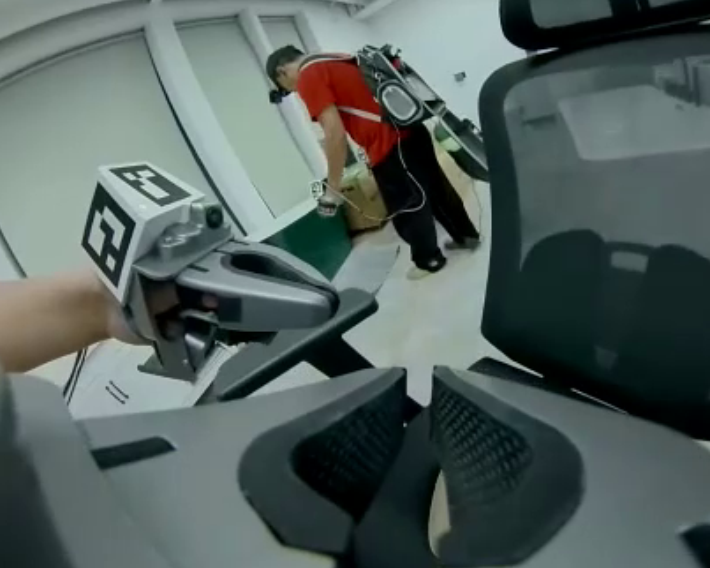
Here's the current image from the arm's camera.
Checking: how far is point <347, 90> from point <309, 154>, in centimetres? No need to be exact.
209 cm
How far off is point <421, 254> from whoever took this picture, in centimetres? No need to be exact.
158 cm
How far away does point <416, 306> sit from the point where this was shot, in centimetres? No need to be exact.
152 cm
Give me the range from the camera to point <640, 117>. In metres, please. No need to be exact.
0.17 m
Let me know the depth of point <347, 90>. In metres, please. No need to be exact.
1.00 m
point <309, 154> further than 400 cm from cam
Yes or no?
no
